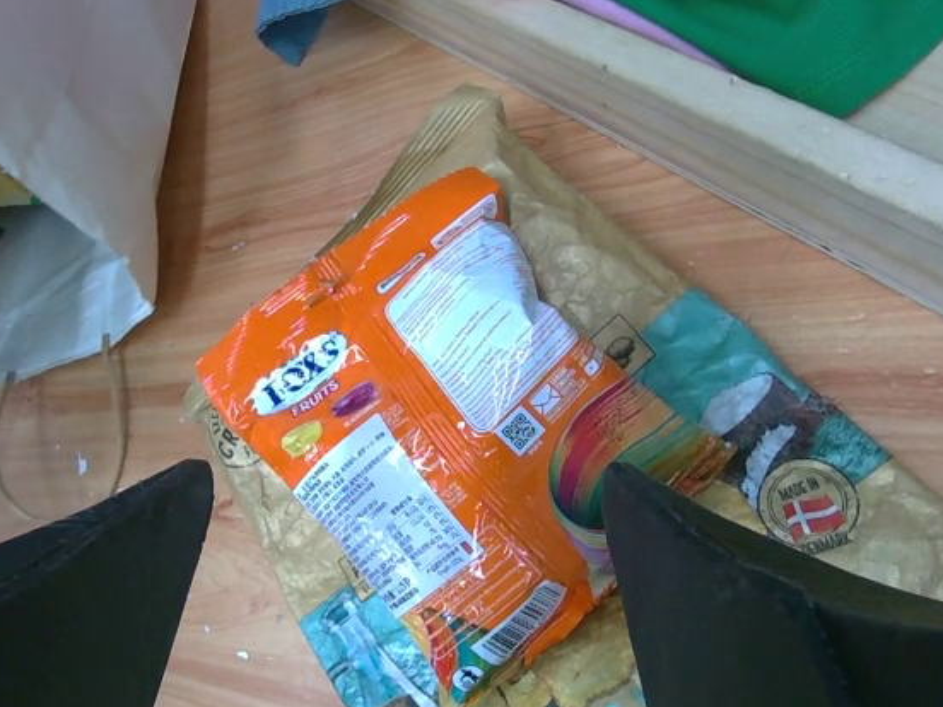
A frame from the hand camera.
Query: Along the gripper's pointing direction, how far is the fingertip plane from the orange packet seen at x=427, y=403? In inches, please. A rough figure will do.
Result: 2 in
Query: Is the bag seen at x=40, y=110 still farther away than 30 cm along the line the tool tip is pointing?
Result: no
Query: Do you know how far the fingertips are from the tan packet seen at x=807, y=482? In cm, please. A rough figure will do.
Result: 15 cm
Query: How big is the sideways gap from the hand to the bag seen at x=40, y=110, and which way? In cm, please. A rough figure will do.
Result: 18 cm left
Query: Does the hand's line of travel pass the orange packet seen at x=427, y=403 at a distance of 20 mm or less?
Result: no
